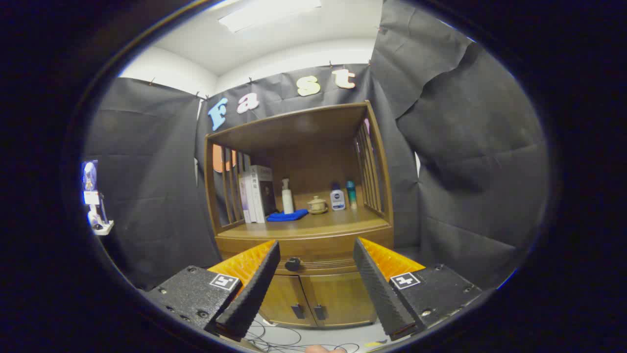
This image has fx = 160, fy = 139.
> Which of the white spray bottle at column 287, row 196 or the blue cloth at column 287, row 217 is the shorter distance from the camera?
The blue cloth.
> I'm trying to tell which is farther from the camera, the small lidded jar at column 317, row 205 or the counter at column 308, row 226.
The small lidded jar.
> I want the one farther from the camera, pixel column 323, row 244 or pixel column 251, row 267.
Pixel column 323, row 244.
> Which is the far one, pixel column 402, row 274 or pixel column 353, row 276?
Pixel column 353, row 276.
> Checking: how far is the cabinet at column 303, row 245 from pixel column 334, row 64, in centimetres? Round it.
173 centimeters.
